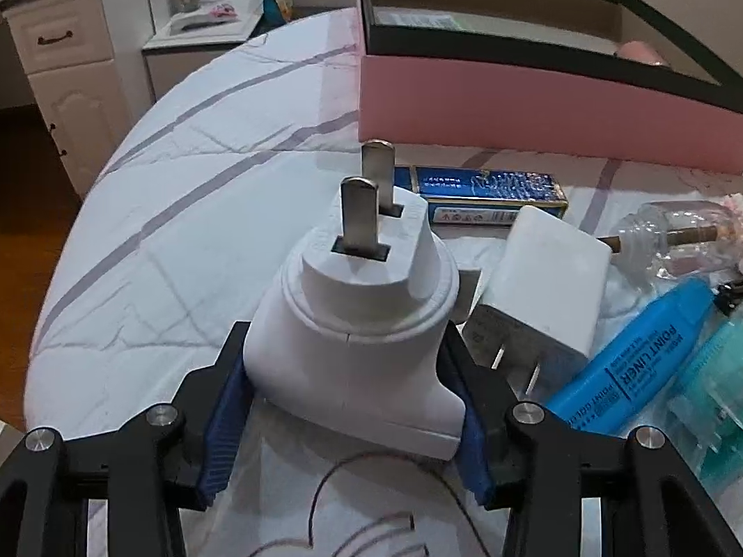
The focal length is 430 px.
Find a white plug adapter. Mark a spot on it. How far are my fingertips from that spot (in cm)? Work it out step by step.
Where the fingertips would meet: at (338, 333), depth ≈ 13.1 cm
White plug adapter: at (344, 336), depth ≈ 8.4 cm
Forward = object depth − fingertip depth = 8.4 − 13.1 = -4.7 cm
Right of the fingertips ≈ 0.1 cm
Down from the fingertips ≈ -1.2 cm
Straight-line distance = √(forward² + right² + down²) = √((-4.7)² + 0.1² + (-1.2)²) = 4.9 cm
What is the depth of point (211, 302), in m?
0.132
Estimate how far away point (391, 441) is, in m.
0.087
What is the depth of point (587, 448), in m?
0.067
